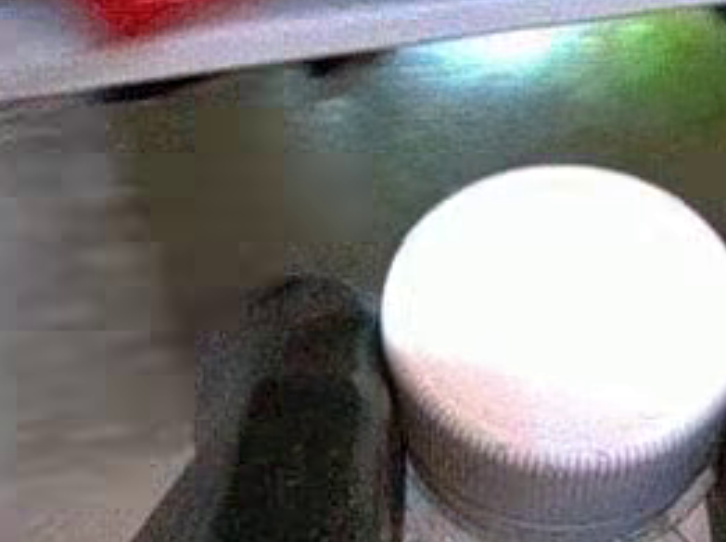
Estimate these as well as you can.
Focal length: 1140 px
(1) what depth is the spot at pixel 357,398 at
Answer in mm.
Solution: 77
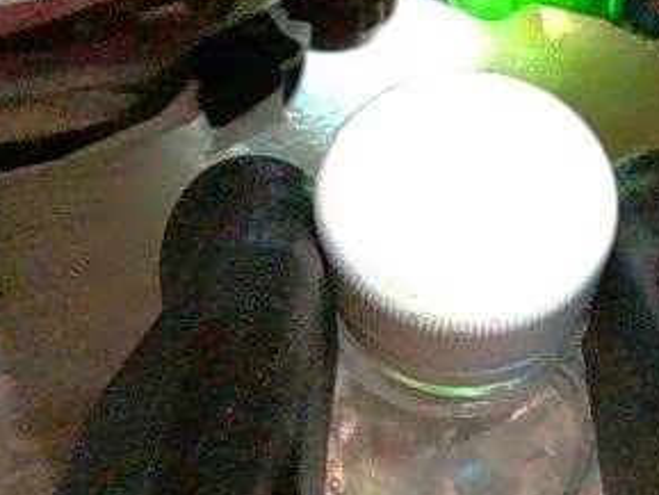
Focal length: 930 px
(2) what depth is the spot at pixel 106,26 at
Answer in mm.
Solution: 328
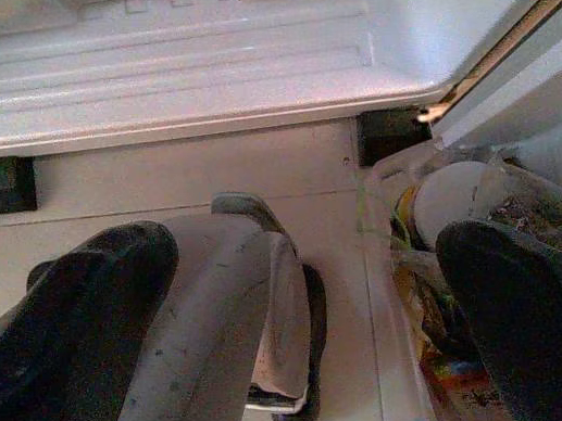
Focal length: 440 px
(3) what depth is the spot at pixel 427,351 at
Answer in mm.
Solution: 503
